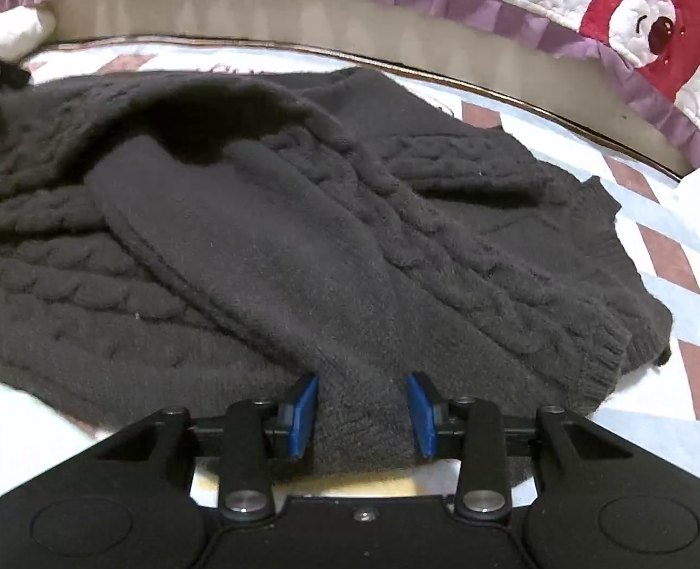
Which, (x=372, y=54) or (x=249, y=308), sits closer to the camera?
(x=249, y=308)

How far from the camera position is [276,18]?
427mm

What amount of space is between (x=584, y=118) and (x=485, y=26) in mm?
177

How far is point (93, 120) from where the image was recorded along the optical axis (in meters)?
0.144

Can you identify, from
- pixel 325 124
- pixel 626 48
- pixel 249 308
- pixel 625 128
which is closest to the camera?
pixel 249 308

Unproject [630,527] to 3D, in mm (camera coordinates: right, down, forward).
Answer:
(42, 37, 42)

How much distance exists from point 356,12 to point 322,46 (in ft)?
0.216

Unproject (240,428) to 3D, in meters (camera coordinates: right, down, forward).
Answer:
(-0.024, 0.031, 0.081)

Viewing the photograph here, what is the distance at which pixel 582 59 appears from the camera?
1.194 ft

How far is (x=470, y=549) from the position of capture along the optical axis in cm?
4.6

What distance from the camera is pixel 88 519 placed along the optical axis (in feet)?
0.147

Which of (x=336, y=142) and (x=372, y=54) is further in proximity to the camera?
(x=372, y=54)

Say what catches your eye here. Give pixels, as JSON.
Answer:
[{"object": "dark grey cable-knit sweater", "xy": [278, 221]}]

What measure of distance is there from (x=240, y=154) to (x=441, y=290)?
0.105 m

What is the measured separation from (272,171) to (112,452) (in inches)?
5.07

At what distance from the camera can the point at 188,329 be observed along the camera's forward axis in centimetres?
14.3

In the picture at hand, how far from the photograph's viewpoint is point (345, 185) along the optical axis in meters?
0.179

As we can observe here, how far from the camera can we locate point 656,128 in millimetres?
384
